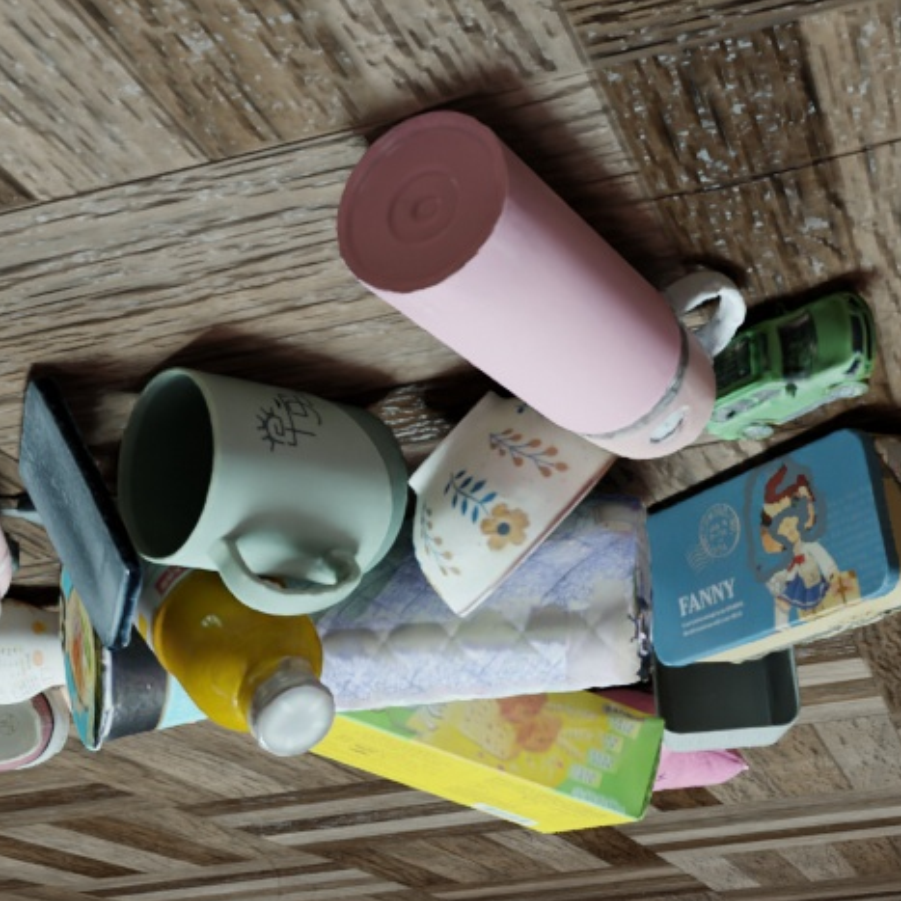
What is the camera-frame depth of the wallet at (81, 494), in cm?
79.1
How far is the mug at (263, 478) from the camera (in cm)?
76.7
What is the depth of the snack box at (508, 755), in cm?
111.8
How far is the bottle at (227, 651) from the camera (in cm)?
81.8
